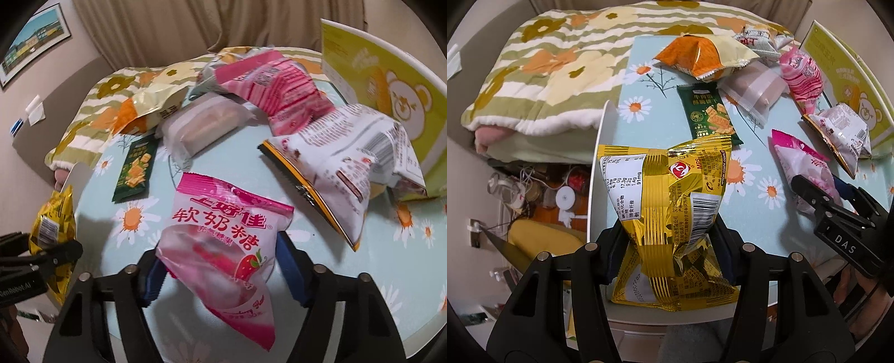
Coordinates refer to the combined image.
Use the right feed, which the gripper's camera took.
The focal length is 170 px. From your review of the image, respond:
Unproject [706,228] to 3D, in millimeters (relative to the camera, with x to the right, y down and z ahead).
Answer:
(19, 31, 87)

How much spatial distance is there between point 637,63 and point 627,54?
340mm

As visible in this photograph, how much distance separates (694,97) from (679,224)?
0.518ft

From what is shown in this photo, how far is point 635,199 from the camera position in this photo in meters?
0.08

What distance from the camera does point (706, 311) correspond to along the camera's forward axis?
0.11 meters

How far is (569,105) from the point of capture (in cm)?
39.2

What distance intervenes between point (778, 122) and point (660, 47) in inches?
8.81

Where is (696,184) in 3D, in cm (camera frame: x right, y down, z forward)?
(1.3, 0.7, 8.6)

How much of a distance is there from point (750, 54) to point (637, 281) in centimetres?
25.1

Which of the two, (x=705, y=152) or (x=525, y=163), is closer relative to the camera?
(x=705, y=152)

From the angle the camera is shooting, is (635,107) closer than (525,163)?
Yes

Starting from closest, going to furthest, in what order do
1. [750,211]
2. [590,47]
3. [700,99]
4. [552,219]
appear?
1. [750,211]
2. [700,99]
3. [590,47]
4. [552,219]

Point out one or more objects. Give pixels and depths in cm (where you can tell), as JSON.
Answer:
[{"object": "flowered quilt", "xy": [544, 69], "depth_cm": 43.5}, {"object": "green cracker packet", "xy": [708, 112], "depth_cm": 18.1}, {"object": "clear wrapped cake", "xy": [754, 92]}, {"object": "pink striped bag", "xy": [804, 75], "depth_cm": 16.2}, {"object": "orange bag", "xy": [698, 59], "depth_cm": 14.8}, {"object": "tabletop", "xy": [754, 156], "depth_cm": 17.5}]

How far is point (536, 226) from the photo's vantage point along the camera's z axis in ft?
1.44

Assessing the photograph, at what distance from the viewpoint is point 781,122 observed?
0.19 m

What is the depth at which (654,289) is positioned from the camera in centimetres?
8.3

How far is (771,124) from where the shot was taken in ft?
0.63

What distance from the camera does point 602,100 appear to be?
399 mm
